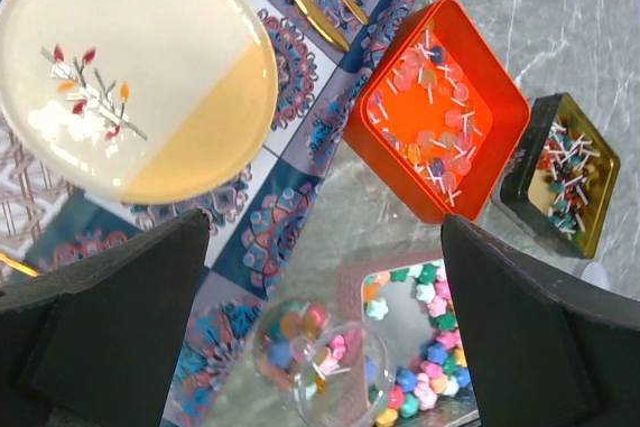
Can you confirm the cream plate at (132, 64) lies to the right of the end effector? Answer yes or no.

No

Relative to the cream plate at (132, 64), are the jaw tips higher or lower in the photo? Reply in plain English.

In the photo, the jaw tips appear lower than the cream plate at (132, 64).

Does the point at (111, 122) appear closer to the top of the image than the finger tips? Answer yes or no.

Yes.

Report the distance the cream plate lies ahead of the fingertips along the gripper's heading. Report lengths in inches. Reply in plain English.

Approx. 7.8 inches.

